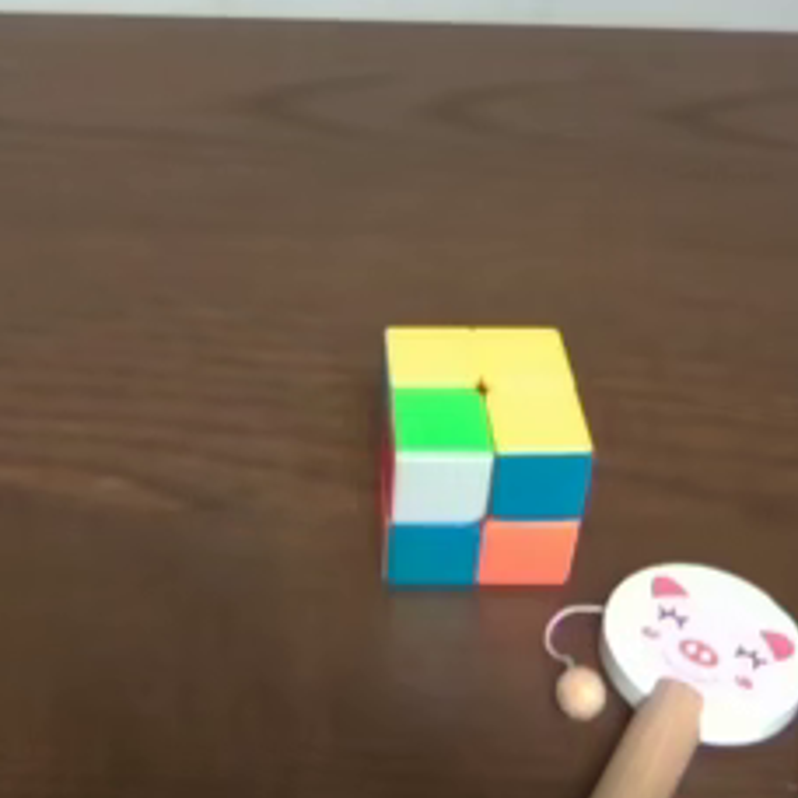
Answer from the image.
sensor-to-multicoloured cube at pixel (491, 463) distance (centimetres): 28
width (the multicoloured cube at pixel (491, 463)) (centimetres): 5
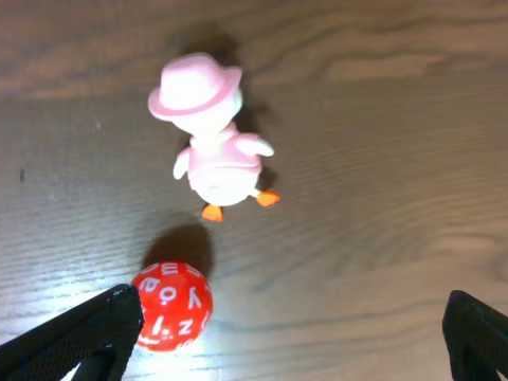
sensor-to-pink round hat at pixel (198, 85) distance (centimetres): 21
width (the pink round hat at pixel (198, 85)) (centimetres): 4
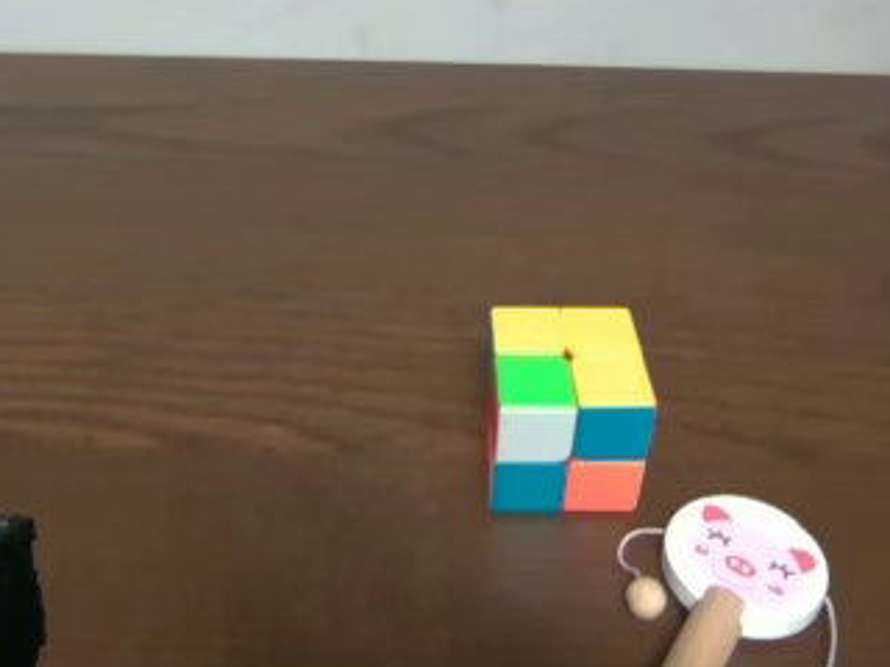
sensor-to-multicoloured cube at pixel (574, 409) distance (centimetres): 28
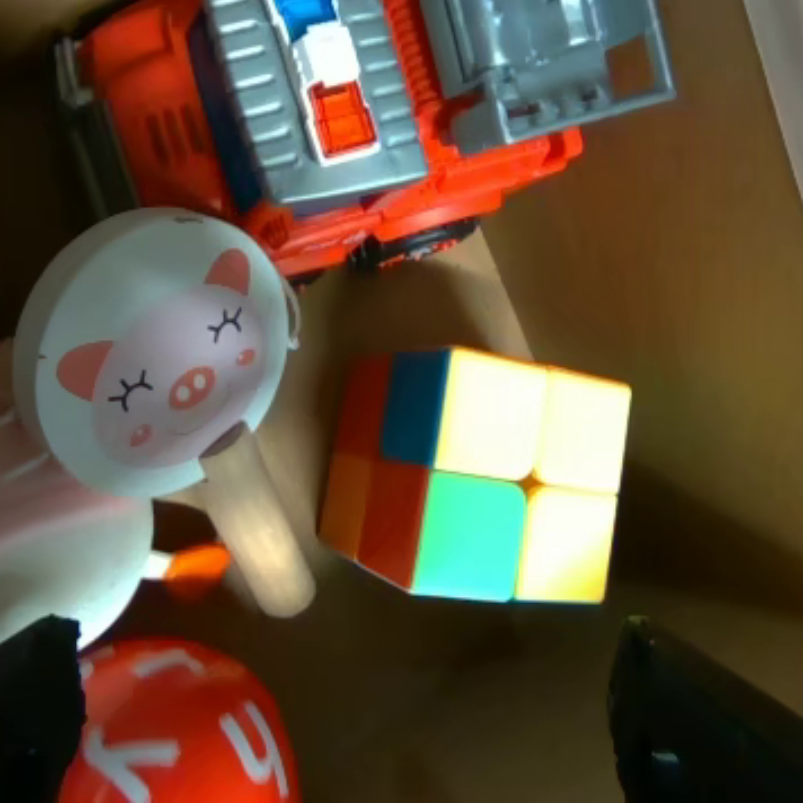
sensor-to-red toy truck at pixel (267, 116) distance (centimetres): 11
